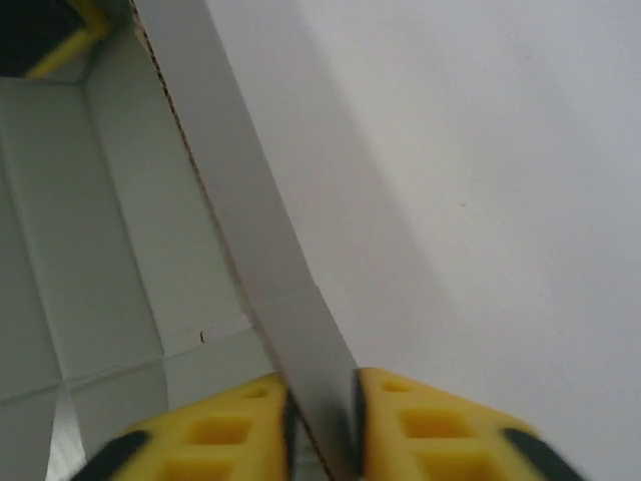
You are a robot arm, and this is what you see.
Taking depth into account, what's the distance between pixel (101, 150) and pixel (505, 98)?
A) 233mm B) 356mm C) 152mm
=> A
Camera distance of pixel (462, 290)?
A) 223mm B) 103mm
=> A
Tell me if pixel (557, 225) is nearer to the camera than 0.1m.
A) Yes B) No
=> B
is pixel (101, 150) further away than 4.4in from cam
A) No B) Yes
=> B
